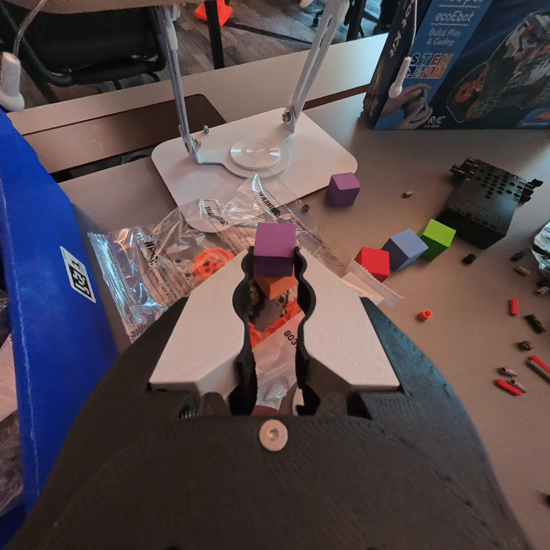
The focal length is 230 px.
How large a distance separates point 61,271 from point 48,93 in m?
1.83

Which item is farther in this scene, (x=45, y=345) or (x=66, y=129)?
(x=66, y=129)

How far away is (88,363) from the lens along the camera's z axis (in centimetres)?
12.6

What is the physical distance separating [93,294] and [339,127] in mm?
366

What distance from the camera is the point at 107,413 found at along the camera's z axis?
0.06 meters

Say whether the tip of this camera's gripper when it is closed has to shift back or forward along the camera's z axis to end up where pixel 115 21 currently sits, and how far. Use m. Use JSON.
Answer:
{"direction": "forward", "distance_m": 0.723}

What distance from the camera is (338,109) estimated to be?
36.0 cm

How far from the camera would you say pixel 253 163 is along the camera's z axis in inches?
10.81

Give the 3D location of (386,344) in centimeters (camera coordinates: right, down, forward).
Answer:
(3.6, 2.2, 7.4)

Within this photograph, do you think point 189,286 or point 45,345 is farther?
point 189,286

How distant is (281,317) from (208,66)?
2.57 m

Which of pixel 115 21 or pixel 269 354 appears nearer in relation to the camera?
pixel 269 354

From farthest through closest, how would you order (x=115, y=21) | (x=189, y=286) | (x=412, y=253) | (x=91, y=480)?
(x=115, y=21)
(x=412, y=253)
(x=189, y=286)
(x=91, y=480)

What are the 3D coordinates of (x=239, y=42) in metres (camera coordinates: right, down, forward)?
(-0.331, -2.192, 2.178)

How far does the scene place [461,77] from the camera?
0.28 metres

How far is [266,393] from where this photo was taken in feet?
0.46

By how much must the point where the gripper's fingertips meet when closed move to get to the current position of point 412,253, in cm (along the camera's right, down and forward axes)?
(12.4, -0.4, 5.7)

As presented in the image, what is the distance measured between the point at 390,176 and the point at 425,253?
0.12 meters

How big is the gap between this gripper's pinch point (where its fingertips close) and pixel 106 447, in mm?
120

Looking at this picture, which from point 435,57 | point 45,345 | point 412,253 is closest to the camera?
point 45,345

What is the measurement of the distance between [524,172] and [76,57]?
1431 mm

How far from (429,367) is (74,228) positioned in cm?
29.1

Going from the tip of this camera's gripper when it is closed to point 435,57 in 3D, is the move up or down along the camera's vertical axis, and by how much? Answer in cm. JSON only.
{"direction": "up", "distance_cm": 23.0}

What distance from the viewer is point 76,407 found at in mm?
99

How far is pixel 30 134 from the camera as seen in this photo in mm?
303

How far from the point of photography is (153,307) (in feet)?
0.57

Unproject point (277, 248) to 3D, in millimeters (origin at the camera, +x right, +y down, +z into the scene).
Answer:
(1, -16, 136)
